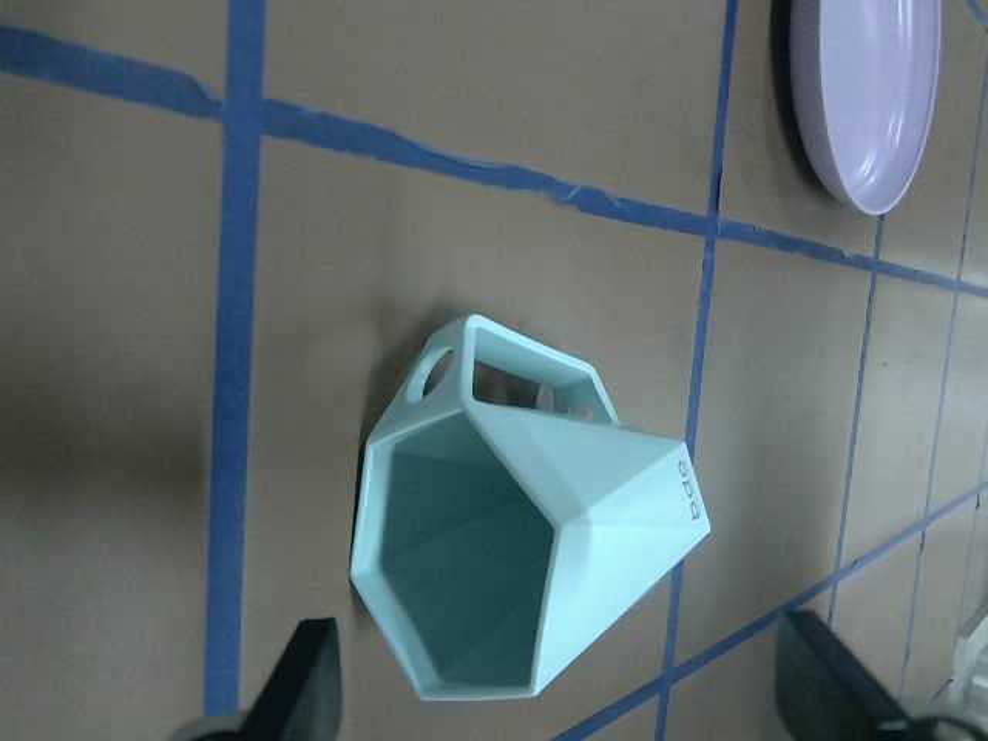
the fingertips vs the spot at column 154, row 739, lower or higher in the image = higher
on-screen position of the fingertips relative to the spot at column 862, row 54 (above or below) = below
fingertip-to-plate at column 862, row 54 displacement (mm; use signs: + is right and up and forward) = +216, +225, +321
